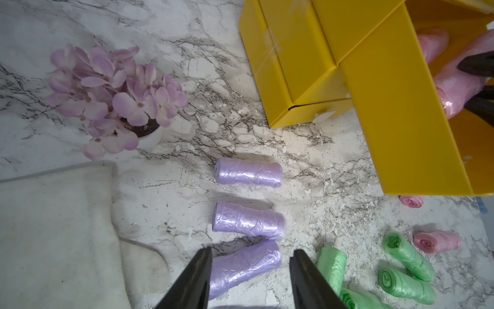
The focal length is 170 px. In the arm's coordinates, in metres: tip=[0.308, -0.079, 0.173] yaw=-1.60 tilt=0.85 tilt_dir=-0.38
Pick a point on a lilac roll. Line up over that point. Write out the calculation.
Lilac roll: at (234, 218)
Where the gripper would land: (206, 232)
Error right in the image ~ 0.028 m
Error up in the image ~ 0.018 m
Image right, in the arm's axes = (cos(yaw), sin(yaw)) = (cos(-1.60), sin(-1.60)) = (-0.029, -1.000)
Image up, in the arm's axes = (-sin(yaw), cos(yaw)) = (1.000, -0.029)
Move = error right * image right + error up * image up = 0.028 * (-0.029, -1.000) + 0.018 * (1.000, -0.029) = (0.017, -0.029) m
Goal = tip + move = (0.308, -0.079) + (0.017, -0.029) = (0.325, -0.108) m
Length of the move = sqrt(0.017**2 + (-0.029)**2) = 0.034 m
Lined up before moving (within 0.02 m)? 0.034 >= 0.02, so no
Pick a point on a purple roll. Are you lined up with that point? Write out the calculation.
Purple roll: at (234, 268)
Where the gripper would land: (206, 232)
Error right in the image ~ 0.031 m
Error up in the image ~ -0.037 m
Image right, in the arm's axes = (cos(yaw), sin(yaw)) = (cos(-1.60), sin(-1.60)) = (-0.029, -1.000)
Image up, in the arm's axes = (-sin(yaw), cos(yaw)) = (1.000, -0.029)
Move = error right * image right + error up * image up = 0.031 * (-0.029, -1.000) + (-0.037) * (1.000, -0.029) = (-0.038, -0.030) m
Goal = tip + move = (0.308, -0.079) + (-0.038, -0.030) = (0.270, -0.109) m
Length of the move = sqrt((-0.038)**2 + (-0.030)**2) = 0.048 m
Lined up (within 0.02 m)? 0.048 >= 0.02, so no
